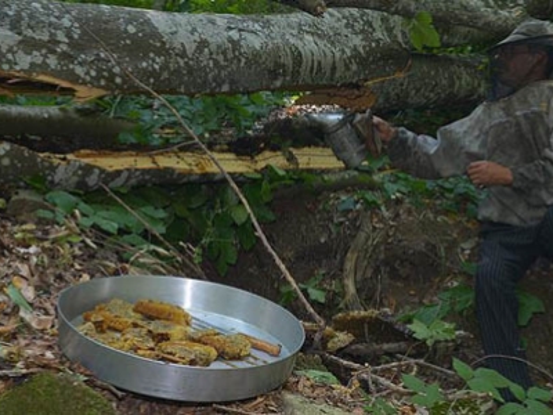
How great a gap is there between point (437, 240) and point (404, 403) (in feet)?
5.91

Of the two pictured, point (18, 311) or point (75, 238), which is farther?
point (75, 238)

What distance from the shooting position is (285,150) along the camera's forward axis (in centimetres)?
520

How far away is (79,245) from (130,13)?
111 cm

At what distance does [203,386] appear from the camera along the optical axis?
2698mm

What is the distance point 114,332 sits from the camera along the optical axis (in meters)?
3.07

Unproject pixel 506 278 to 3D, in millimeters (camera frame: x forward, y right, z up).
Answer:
(4340, 1170, -362)

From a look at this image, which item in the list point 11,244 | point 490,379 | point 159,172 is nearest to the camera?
point 490,379

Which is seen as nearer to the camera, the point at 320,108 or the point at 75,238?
the point at 75,238

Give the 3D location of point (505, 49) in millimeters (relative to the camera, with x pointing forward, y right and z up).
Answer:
(4643, 1244, 861)

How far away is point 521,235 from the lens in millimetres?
4494

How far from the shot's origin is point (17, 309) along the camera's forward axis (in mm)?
3355

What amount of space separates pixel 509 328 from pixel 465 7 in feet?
5.44

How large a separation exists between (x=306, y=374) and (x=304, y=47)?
72.7 inches

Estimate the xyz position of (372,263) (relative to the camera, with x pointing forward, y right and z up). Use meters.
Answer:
(5.06, 0.57, -0.33)

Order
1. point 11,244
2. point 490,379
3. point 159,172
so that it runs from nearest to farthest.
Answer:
point 490,379 → point 11,244 → point 159,172

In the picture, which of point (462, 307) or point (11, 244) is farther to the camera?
point (462, 307)

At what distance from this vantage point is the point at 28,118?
4352 mm

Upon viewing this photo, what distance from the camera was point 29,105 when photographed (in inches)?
178

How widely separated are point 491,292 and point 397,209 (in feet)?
3.67

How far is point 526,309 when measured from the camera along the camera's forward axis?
457 cm

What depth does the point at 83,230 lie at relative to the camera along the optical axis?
4204mm

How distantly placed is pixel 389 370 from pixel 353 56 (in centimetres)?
174
